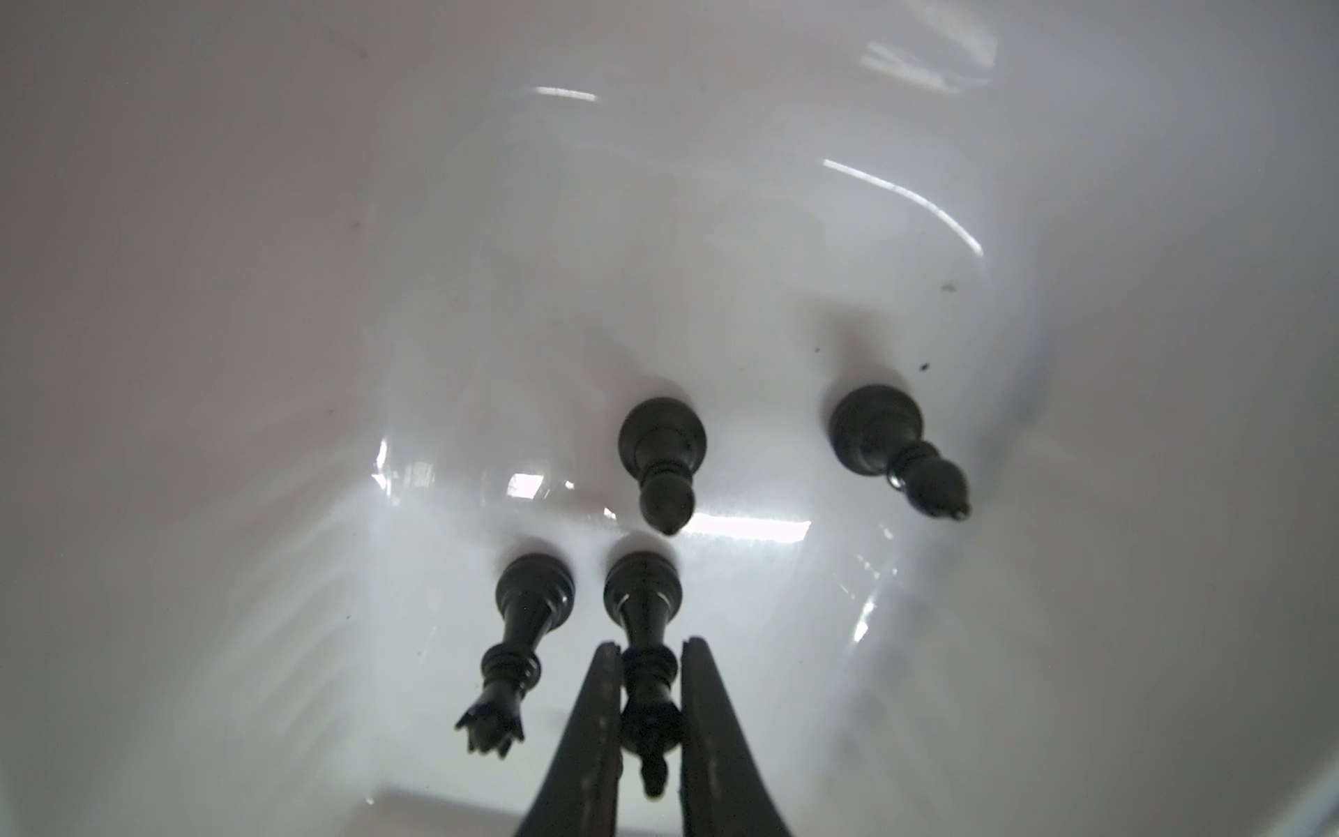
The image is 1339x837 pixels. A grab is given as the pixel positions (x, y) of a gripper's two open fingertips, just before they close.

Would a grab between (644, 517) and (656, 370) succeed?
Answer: Yes

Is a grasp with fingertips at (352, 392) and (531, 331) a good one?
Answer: No

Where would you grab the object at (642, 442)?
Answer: [[646, 554], [686, 326]]

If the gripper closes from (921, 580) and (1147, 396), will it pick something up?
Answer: No

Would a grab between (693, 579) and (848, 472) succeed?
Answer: No

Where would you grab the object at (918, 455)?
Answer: [[784, 533], [989, 325]]

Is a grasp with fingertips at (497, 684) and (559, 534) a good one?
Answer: Yes

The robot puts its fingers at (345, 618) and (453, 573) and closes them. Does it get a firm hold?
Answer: No

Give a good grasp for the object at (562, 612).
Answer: [[492, 543], [569, 670]]

